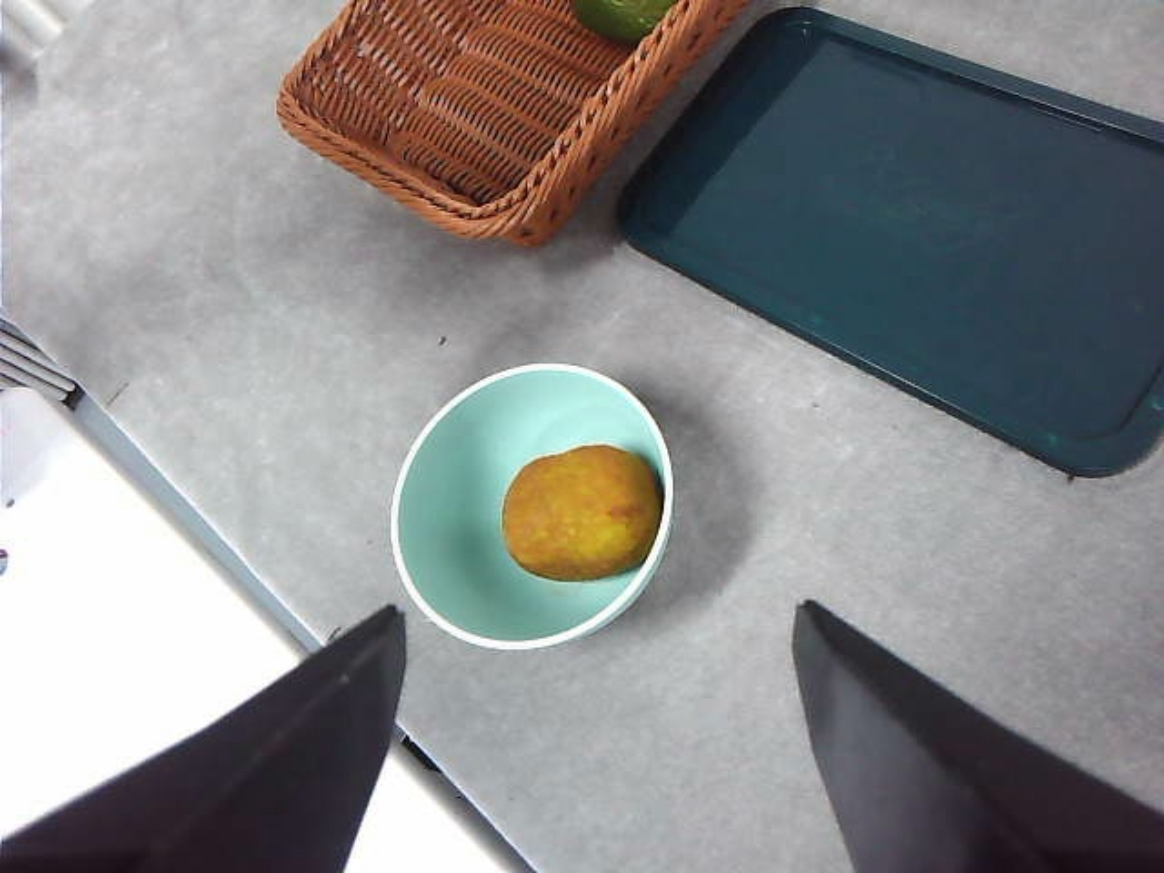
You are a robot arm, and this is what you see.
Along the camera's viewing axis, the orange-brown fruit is 326 mm out.
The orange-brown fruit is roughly 68 mm across.
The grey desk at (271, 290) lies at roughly 487 mm from the camera.
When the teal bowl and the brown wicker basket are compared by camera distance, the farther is the brown wicker basket.
